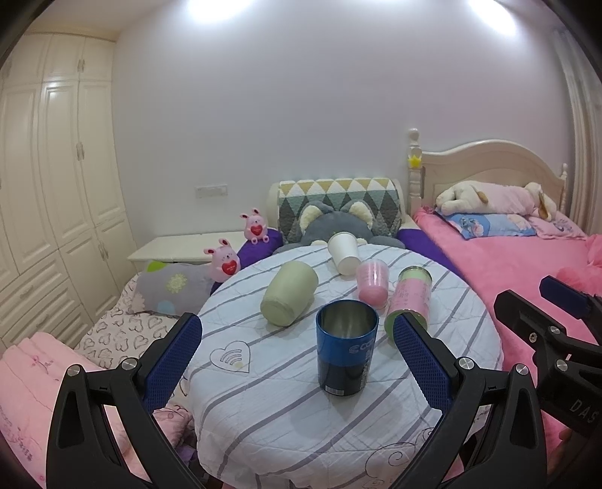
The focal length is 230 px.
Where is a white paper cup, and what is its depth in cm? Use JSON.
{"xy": [343, 243], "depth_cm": 50.5}
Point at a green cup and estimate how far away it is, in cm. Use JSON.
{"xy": [289, 292], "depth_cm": 35.8}
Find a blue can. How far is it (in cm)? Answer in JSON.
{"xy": [345, 325], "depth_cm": 24.4}
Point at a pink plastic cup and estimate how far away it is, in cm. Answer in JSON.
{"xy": [373, 272], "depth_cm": 38.9}
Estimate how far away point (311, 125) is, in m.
1.18
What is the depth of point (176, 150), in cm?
134.0
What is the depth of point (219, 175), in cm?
138.4
